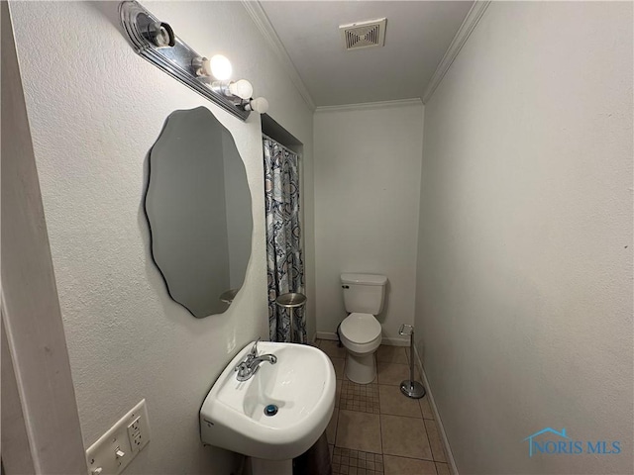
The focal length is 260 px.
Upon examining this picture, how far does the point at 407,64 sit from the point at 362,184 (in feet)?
3.34

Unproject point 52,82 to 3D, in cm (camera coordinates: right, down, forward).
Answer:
(-49, -29, 48)

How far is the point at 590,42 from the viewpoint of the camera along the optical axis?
1.99ft

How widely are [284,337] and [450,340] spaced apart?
103 centimetres

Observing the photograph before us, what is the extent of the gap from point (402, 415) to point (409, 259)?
128 centimetres

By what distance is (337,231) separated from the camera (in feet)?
8.62

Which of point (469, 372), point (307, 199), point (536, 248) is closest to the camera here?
point (536, 248)

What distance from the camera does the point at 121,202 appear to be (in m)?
0.62

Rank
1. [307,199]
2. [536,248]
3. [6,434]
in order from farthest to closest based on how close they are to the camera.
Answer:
[307,199], [536,248], [6,434]

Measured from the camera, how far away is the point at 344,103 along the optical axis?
7.76ft

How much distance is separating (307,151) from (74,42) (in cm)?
191

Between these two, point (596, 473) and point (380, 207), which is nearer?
point (596, 473)

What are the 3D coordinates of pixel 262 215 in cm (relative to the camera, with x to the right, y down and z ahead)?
(-30, -12, 141)

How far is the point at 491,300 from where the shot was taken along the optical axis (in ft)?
3.44

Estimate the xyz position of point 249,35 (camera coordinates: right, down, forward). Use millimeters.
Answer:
(-312, -931, 1203)

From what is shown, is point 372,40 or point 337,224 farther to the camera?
point 337,224

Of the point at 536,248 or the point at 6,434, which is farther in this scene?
the point at 536,248

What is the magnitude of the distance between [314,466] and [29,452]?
1419mm

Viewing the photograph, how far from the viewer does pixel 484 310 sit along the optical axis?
1100 mm

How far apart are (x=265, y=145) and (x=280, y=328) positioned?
1187mm

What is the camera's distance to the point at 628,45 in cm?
52

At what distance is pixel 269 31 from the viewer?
4.44ft

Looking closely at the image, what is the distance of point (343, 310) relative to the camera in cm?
273
